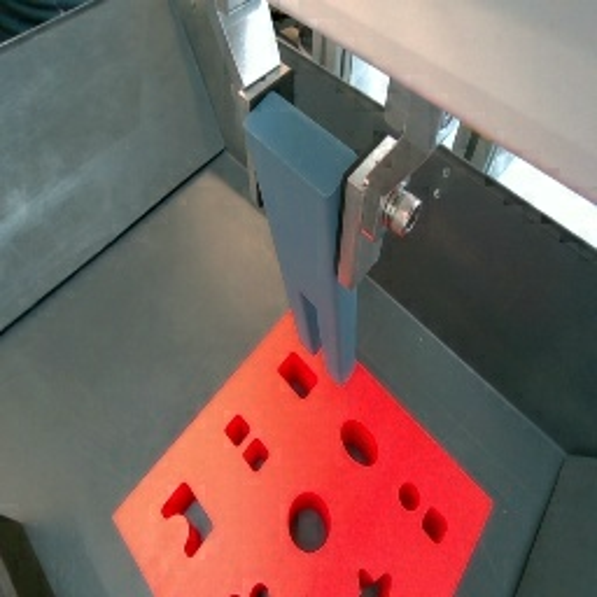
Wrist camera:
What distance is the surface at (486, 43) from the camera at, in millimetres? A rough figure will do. 62 millimetres
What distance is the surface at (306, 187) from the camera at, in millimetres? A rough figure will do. 113 millimetres
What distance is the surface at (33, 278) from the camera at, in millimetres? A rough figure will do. 439 millimetres
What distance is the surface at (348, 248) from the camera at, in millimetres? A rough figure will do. 122 millimetres
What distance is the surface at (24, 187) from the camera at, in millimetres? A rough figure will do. 435 millimetres
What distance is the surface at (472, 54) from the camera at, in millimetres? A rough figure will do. 64 millimetres
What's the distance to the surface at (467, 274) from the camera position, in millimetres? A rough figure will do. 354 millimetres
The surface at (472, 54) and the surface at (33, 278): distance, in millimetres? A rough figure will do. 510 millimetres
